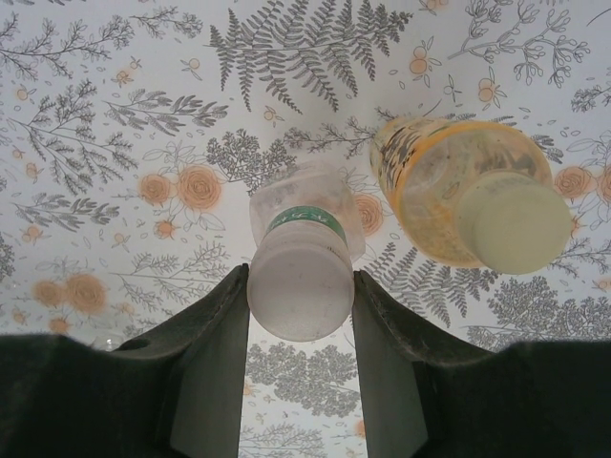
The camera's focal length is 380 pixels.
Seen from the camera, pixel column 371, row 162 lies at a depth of 12 inches.
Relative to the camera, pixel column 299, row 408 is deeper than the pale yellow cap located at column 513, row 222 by 11 inches.
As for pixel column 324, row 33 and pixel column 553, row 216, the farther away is pixel column 324, row 33.
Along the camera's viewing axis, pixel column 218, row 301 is 4 inches out.
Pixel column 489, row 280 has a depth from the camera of 13 inches.
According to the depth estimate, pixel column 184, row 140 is 13 inches from the camera.
